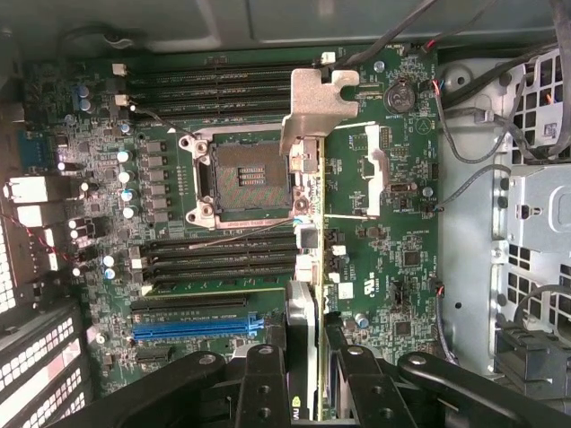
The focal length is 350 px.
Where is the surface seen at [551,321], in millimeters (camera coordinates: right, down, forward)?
(189, 76, 247)

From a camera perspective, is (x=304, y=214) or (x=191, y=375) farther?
(x=304, y=214)

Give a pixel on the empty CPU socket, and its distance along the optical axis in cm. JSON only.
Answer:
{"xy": [241, 179], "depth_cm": 26.4}

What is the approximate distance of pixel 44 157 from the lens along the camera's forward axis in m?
0.257

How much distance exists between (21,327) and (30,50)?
183 mm

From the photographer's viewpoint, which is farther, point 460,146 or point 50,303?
point 460,146

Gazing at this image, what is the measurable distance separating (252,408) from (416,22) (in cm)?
24.7

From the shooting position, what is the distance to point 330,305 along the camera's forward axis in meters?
0.281

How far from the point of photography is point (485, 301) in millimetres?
303

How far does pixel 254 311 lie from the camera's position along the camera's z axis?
28.0cm

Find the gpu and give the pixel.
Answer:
(303, 299)

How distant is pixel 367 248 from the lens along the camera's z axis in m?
0.277

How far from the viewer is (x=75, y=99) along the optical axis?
255 mm

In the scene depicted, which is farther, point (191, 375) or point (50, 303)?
point (50, 303)

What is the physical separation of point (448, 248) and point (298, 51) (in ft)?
0.653

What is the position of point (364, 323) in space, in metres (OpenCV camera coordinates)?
(0.064, 0.088, 0.281)

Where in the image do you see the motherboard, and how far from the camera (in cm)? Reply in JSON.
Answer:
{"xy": [383, 240], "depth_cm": 27.7}

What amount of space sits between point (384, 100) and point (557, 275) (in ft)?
0.561

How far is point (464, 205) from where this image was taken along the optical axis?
29.3cm

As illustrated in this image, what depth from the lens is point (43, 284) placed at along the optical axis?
0.254 metres
